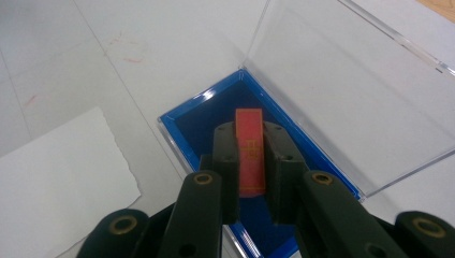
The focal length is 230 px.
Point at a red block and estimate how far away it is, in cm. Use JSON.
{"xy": [248, 115], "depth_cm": 10.0}
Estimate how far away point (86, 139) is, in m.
0.20
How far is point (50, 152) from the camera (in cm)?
19.7
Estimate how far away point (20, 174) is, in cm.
19.0
